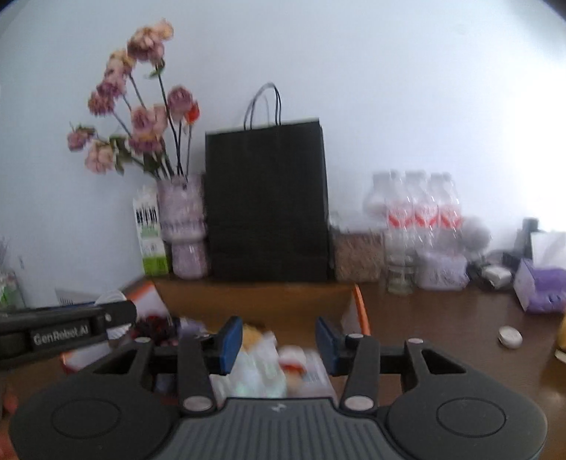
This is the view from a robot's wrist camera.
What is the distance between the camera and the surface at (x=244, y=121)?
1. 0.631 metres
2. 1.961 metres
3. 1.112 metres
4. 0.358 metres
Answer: 1
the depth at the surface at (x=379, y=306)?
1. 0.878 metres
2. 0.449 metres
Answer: 2
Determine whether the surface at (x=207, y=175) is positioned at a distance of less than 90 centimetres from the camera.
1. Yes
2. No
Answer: 1
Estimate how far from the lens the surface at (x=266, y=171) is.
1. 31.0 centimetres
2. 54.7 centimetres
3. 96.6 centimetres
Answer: 2
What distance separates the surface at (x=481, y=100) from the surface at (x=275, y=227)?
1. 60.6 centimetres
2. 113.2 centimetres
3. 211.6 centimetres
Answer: 1
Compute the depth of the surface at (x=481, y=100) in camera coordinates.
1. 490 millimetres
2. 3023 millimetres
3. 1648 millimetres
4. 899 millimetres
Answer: 1
